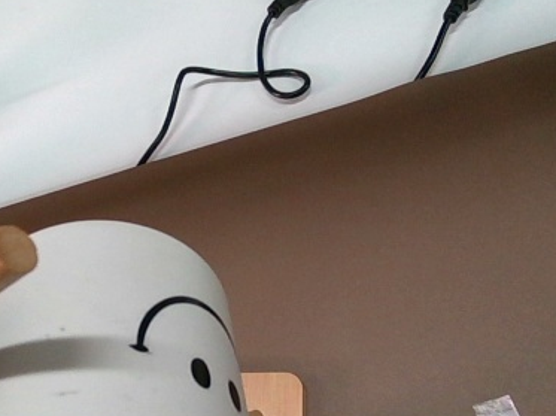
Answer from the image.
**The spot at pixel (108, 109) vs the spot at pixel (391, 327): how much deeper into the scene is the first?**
Approx. 6.9 inches

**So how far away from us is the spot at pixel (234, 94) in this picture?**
Approx. 22.3 inches

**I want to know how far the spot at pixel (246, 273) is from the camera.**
Approx. 18.1 inches

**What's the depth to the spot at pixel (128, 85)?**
Approx. 23.7 inches

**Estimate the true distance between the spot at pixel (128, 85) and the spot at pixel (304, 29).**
Approx. 7.4 inches

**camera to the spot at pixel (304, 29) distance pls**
Approx. 23.1 inches

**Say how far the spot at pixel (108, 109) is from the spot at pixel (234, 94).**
Approx. 5.4 inches

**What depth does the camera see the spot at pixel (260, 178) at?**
Approx. 19.8 inches

